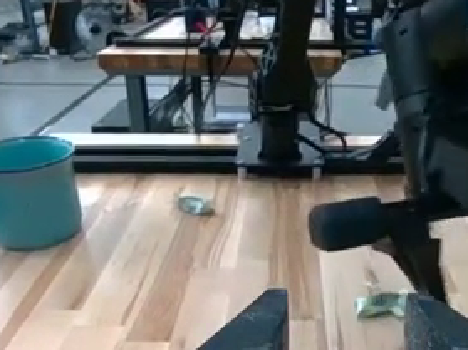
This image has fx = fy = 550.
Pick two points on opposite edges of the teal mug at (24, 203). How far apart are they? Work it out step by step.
Actual size ≈ 13.1 cm
Endpoints: (17, 137), (30, 249)
Size in the image = √((30 − 17)² + (249 − 137)²) = 113 px
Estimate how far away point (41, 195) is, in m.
0.569
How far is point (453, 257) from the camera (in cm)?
58.7
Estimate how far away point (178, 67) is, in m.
1.705
